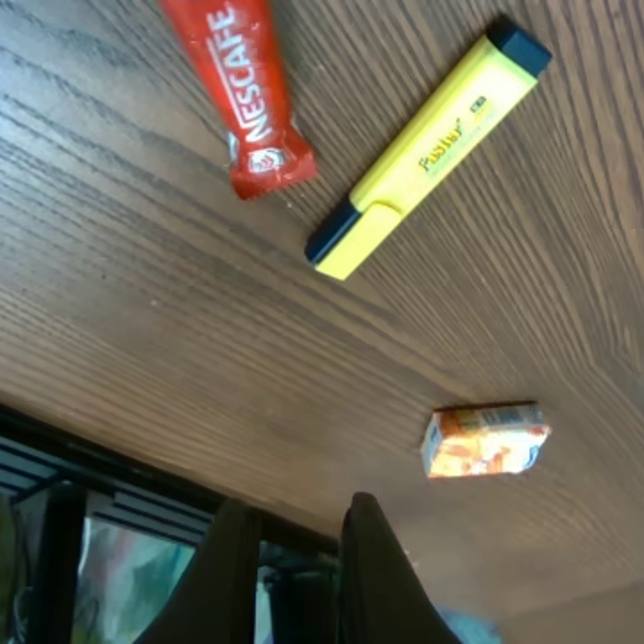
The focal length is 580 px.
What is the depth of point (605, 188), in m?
0.253
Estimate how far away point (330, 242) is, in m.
0.245
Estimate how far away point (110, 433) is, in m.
0.364
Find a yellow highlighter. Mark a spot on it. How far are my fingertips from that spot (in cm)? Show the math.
Where the fingertips would meet: at (281, 529), depth ≈ 9.5 cm
Yellow highlighter: at (491, 79), depth ≈ 19.3 cm
Ahead = object depth - fingertip depth = 19.3 - 9.5 = 9.8 cm
Right of the fingertips ≈ 6.9 cm
Down from the fingertips ≈ -11.5 cm
Straight-line distance = √(ahead² + right² + down²) = √(9.8² + 6.9² + (-11.5)²) = 16.6 cm
